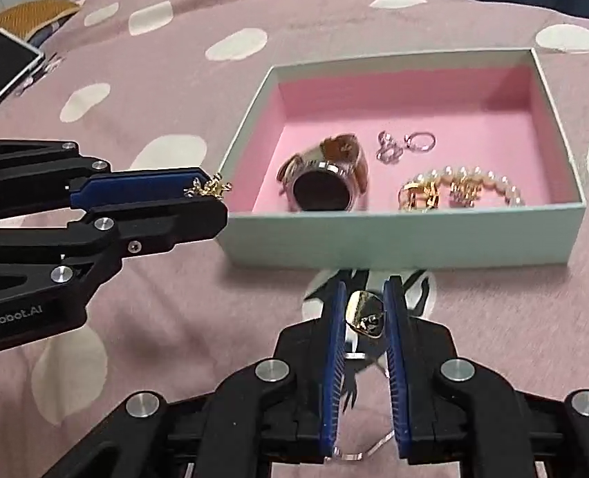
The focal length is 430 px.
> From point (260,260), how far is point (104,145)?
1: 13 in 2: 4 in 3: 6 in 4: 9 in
4
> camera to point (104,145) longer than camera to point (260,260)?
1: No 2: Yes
2
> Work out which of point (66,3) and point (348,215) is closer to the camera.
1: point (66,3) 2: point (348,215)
2
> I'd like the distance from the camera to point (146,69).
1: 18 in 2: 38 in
1
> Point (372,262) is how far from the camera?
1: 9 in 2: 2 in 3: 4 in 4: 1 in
1
